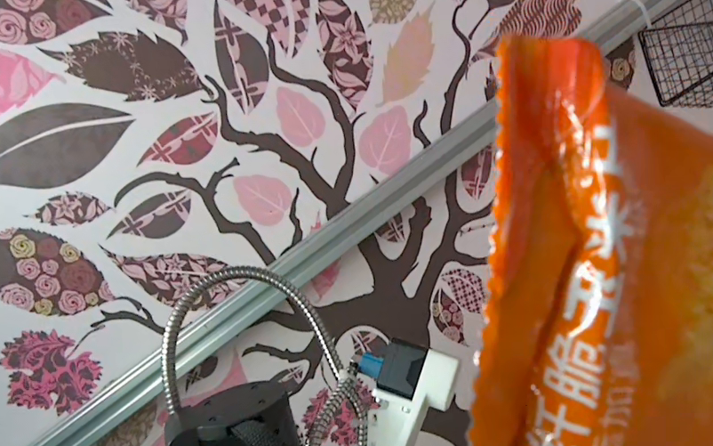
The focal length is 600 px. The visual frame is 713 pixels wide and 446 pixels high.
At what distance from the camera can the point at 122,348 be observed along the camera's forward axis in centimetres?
64.3

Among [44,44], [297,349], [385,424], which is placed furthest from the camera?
[297,349]

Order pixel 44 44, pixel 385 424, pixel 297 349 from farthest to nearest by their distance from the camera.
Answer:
pixel 297 349
pixel 44 44
pixel 385 424

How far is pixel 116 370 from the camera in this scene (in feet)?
2.120

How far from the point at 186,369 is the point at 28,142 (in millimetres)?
235

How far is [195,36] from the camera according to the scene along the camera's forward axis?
606 mm

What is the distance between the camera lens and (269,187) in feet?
2.082

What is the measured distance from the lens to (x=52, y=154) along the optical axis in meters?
0.609

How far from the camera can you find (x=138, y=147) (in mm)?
616

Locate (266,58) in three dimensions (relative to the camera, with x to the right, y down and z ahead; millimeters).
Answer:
(-79, -146, 615)

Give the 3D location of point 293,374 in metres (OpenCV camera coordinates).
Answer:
(-0.063, 0.156, 0.672)

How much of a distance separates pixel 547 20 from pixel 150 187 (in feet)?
1.428

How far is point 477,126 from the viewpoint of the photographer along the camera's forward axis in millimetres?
619

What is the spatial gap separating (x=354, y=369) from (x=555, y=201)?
1.008 feet

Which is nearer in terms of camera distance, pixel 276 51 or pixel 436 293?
pixel 276 51

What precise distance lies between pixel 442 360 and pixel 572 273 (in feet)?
0.928

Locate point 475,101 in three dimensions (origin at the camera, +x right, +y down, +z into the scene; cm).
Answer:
(13.2, -12.2, 64.3)

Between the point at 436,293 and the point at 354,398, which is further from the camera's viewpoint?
the point at 436,293

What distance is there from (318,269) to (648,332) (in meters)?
0.542

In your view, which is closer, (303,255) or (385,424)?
(385,424)

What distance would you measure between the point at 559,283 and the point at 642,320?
15 millimetres

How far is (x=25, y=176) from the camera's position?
60.9 cm

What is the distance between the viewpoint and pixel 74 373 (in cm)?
64.2
